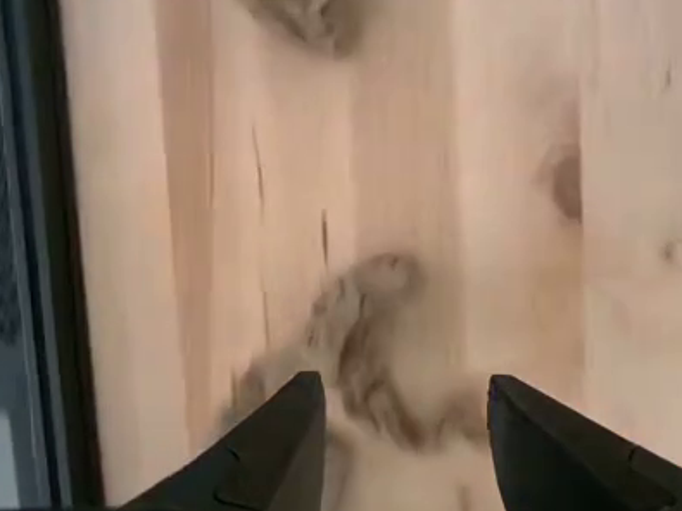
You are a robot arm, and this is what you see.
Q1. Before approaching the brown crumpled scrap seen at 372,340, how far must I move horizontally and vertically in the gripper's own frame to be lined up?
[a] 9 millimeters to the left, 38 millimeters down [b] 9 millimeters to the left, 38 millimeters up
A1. a

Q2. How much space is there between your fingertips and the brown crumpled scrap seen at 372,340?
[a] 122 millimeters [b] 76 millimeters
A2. a

